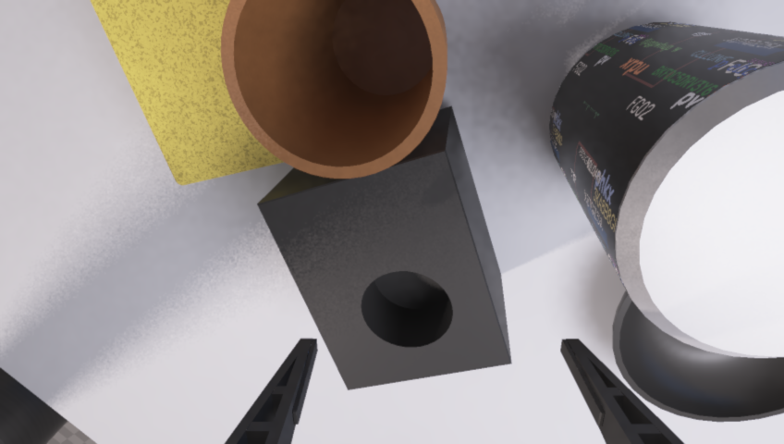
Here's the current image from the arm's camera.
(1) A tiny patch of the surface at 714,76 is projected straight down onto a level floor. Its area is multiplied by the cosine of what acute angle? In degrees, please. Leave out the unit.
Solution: 90
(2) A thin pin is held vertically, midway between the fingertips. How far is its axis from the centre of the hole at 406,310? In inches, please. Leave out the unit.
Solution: 1
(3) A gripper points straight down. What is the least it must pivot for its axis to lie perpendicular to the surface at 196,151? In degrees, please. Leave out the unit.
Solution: 0
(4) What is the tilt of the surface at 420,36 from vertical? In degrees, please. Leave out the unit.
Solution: 90
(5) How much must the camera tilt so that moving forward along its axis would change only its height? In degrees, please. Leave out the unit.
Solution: 27
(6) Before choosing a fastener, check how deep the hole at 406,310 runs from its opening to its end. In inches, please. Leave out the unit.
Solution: 1
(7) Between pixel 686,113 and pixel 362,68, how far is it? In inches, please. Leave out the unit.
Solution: 5
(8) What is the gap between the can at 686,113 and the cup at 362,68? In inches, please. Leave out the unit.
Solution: 2
